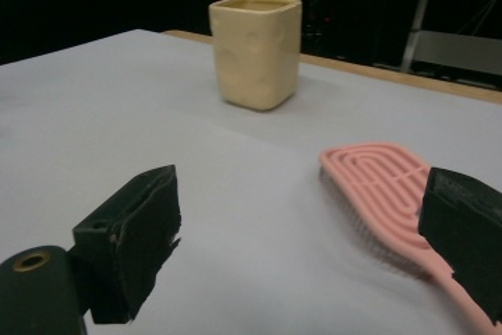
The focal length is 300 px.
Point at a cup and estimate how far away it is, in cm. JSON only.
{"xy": [255, 24], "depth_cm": 29.8}
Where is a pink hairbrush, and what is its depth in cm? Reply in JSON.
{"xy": [374, 173], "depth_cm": 22.2}
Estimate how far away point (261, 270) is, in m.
0.20
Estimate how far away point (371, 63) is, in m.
1.67
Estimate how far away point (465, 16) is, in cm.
158.1
